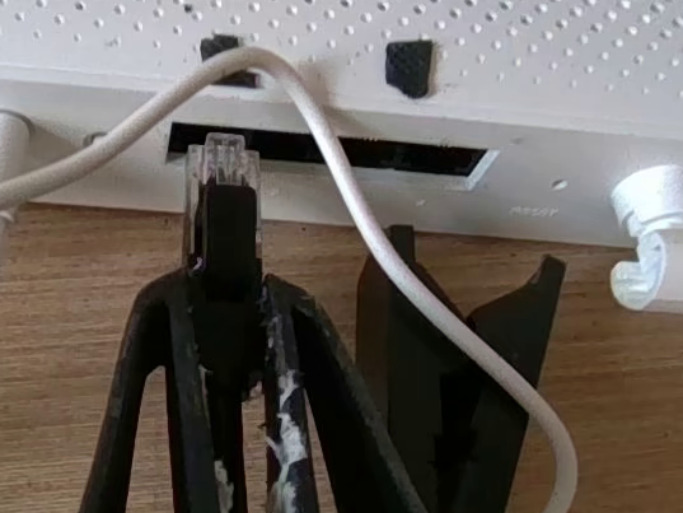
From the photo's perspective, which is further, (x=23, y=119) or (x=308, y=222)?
(x=308, y=222)

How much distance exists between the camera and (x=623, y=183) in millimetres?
184

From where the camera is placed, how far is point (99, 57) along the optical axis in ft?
0.479

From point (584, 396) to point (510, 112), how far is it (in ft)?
0.200

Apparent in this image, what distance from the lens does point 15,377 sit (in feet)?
0.488

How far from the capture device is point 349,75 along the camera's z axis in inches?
6.26

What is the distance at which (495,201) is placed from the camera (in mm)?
185

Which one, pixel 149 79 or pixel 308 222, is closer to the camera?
pixel 149 79

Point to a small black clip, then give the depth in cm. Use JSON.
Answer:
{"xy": [457, 379], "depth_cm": 15.6}

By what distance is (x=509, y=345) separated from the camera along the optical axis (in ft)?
0.524

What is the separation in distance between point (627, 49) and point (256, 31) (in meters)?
0.073

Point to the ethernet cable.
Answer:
(225, 220)

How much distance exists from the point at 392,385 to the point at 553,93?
0.208ft

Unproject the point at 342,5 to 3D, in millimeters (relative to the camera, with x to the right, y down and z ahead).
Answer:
(-1, -48, 168)

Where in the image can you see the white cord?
(356, 201)

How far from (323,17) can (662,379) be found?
10.3 centimetres

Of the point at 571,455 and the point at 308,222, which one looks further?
the point at 308,222

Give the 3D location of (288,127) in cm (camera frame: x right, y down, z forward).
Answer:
(-1.1, -2.4, 15.9)

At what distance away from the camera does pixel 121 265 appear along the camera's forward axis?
0.167 meters

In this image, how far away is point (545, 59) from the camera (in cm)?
17.3
